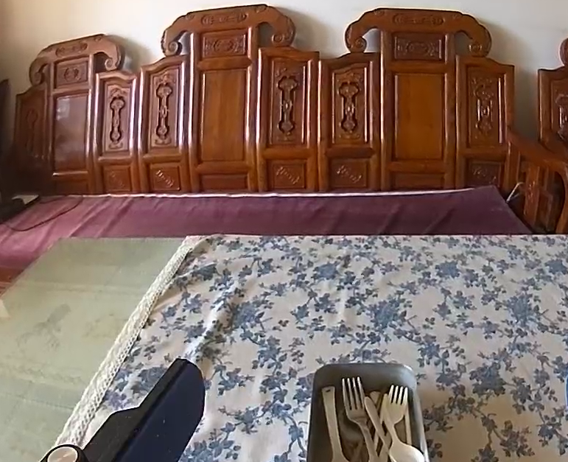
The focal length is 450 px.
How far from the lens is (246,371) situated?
2.028ft

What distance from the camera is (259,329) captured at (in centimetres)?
70.8

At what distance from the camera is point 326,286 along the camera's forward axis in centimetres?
80.8

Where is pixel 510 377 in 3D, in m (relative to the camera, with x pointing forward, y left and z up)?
(0.539, -0.301, -0.204)

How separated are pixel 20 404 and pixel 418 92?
4.840 feet

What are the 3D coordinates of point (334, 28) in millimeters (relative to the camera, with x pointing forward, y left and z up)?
(1536, -159, 739)

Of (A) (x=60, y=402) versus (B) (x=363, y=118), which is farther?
(B) (x=363, y=118)

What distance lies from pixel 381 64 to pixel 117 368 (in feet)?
4.295

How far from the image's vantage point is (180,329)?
28.32 inches

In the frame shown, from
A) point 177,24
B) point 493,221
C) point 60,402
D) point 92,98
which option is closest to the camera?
point 60,402

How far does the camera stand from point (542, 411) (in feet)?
1.542

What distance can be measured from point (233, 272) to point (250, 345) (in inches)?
9.03

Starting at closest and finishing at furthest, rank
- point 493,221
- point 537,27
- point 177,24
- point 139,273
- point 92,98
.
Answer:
point 139,273 < point 493,221 < point 537,27 < point 177,24 < point 92,98

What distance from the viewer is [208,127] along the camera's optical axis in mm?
1658

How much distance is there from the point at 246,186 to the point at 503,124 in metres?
0.965

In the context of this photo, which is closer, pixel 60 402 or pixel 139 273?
pixel 60 402

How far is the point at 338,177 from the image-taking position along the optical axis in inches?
63.12

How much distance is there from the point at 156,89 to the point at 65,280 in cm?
101.0

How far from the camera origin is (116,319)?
757 millimetres

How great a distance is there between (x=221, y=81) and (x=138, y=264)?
36.20 inches

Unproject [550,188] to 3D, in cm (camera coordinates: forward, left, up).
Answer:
(108.7, -72.6, 12.2)

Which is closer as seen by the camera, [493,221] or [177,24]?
[493,221]

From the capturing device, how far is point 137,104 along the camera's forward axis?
1.699 meters
